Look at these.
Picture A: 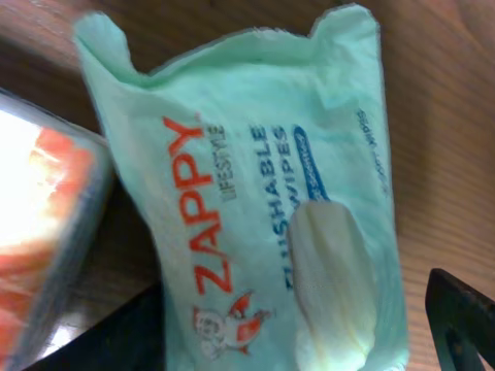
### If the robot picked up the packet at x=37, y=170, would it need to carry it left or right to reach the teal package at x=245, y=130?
Right.

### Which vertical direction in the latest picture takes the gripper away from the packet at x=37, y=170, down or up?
Down.

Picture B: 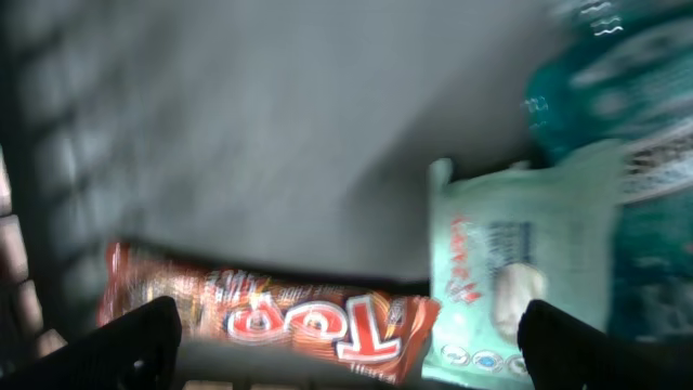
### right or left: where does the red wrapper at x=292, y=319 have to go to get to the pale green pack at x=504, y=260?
Right.

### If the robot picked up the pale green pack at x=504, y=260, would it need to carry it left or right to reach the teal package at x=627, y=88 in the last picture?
Right.

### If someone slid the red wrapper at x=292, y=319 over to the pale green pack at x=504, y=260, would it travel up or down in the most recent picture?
Up.

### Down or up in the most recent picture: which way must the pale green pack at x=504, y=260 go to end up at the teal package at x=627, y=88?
Up.

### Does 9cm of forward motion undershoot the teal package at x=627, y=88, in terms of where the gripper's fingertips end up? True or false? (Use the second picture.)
False.

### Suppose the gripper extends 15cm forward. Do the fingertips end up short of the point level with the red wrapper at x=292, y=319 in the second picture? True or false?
False.

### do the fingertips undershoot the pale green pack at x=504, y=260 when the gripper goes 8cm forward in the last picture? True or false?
False.

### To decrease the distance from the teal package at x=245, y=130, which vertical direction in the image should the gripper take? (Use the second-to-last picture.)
Up.

